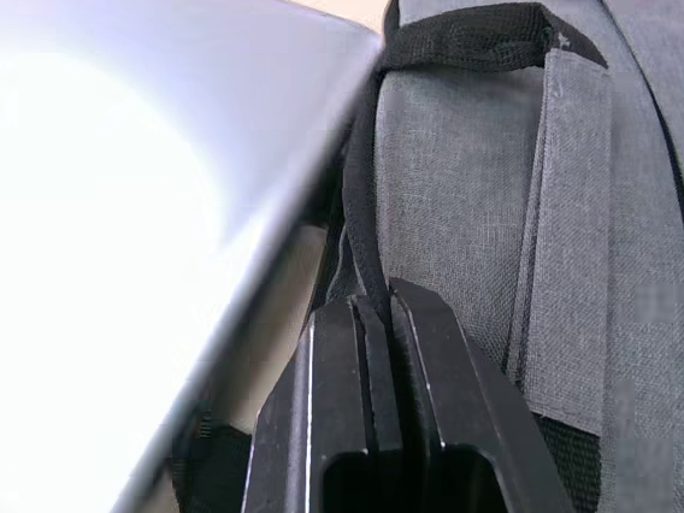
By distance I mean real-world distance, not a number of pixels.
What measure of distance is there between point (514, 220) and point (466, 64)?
0.163ft

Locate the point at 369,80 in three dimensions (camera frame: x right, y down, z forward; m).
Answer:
(0.008, -0.052, 0.140)

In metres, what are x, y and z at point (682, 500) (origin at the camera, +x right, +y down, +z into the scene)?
(0.061, 0.044, 0.086)

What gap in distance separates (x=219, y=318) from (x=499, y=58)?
10.1 centimetres

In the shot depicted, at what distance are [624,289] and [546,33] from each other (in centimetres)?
7.1

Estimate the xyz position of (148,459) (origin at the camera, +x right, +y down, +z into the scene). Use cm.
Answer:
(-3.6, 3.8, 8.6)

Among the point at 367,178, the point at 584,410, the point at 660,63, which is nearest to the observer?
the point at 584,410

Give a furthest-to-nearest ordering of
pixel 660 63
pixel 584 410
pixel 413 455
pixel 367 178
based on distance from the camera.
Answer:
pixel 660 63, pixel 367 178, pixel 584 410, pixel 413 455

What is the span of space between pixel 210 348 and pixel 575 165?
3.67 inches

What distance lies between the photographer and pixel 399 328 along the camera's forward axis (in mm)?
77

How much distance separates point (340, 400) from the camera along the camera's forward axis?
6.2 centimetres

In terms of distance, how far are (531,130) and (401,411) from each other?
93 millimetres

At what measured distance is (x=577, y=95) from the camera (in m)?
0.12

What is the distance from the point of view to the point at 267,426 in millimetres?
62

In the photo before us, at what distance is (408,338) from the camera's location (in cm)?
7.2

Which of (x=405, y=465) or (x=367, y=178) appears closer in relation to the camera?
(x=405, y=465)

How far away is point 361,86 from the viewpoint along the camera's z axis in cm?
14.8

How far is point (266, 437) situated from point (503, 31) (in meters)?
0.12

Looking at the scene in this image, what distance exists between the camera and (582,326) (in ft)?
0.30

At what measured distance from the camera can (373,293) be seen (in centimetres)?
8.8

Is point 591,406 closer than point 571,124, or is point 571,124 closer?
point 591,406

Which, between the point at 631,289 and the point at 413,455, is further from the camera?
the point at 631,289

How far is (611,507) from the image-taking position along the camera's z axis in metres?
0.09
